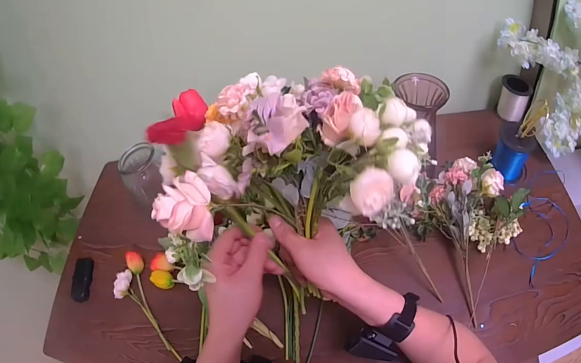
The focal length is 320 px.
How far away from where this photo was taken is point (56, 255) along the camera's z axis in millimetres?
693

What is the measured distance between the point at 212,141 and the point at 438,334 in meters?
0.340

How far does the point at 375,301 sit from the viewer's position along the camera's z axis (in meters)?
0.342

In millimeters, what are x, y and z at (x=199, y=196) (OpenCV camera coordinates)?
(-73, 13, 247)

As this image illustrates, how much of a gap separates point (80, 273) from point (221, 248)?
0.477m

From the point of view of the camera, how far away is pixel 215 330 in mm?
328

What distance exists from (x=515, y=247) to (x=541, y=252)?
0.061 m

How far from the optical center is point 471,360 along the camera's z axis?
11.91 inches

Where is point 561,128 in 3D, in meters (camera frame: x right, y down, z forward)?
(0.579, -0.096, 0.484)

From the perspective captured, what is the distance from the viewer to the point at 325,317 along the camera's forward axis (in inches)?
18.54

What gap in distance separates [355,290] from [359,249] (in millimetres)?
227

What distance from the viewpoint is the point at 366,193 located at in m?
0.229

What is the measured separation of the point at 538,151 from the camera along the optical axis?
573mm

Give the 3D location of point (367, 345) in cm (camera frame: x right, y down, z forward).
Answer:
(9.6, 20.8, 35.1)

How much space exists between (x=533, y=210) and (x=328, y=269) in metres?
0.471

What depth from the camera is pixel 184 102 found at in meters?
0.318

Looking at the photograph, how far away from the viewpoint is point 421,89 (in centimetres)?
50.8

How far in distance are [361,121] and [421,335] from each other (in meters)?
0.267
